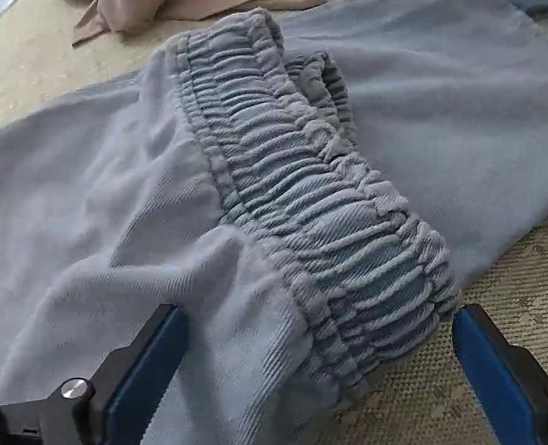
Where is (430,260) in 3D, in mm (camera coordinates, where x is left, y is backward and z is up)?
(-49, -114, -12)

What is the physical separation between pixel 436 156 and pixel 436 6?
0.527ft

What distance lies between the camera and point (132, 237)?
0.137m

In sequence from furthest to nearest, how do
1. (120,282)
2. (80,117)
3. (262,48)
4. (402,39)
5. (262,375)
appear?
(402,39), (80,117), (262,48), (120,282), (262,375)

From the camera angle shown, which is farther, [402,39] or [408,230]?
[402,39]

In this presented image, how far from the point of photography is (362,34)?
10.16 inches

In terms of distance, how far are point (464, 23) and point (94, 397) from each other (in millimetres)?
339

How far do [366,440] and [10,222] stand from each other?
21.9 cm

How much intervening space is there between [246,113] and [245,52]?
42 millimetres

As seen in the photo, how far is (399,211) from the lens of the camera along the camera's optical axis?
0.118 meters

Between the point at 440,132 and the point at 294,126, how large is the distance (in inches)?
4.15

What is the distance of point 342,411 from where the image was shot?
14.6 centimetres

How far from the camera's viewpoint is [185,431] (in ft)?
0.366

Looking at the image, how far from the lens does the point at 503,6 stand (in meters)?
0.264

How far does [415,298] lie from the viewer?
113mm

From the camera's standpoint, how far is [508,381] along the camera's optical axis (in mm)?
70

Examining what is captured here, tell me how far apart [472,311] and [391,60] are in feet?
0.613

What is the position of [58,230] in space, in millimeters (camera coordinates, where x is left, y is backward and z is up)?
(112, -175, -5)

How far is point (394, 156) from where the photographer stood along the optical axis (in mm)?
194

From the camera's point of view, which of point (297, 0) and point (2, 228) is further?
point (297, 0)

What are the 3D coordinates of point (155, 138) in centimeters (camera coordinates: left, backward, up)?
(5.2, -15.8, 3.6)

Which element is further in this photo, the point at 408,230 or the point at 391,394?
the point at 391,394

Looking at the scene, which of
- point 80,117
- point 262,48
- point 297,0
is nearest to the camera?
point 262,48
